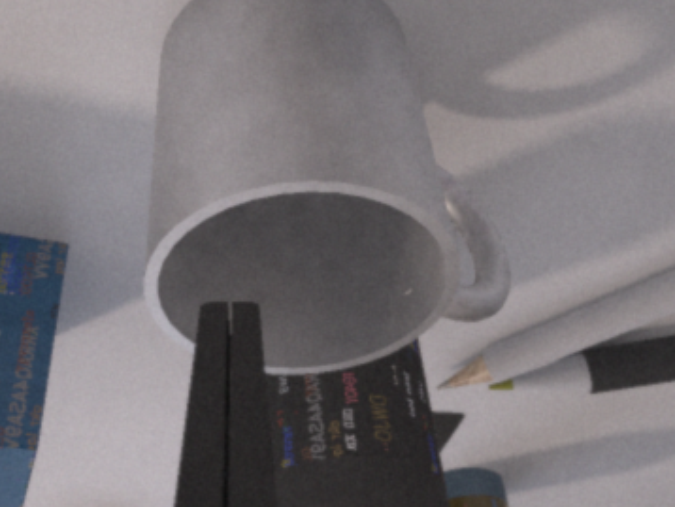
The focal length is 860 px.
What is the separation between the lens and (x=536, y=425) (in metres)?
0.433

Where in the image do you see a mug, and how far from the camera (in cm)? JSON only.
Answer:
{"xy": [306, 121], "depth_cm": 18.1}

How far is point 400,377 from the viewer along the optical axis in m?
0.285

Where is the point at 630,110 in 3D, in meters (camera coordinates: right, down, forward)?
(0.091, -0.045, 0.274)

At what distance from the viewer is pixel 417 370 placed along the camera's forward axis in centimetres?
29.7

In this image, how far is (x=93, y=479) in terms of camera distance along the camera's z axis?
17.35 inches

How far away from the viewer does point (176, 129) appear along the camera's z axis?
197mm

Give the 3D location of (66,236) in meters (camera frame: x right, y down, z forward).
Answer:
(-0.095, -0.006, 0.294)

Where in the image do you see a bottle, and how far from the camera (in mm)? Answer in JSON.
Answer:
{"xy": [359, 500], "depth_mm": 251}

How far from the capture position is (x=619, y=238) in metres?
0.324

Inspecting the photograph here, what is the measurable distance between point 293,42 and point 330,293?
0.072 m

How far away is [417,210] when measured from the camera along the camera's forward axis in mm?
180

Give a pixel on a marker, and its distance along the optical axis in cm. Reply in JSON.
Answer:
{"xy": [615, 315], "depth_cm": 34.3}

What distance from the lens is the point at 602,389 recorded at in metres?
0.372
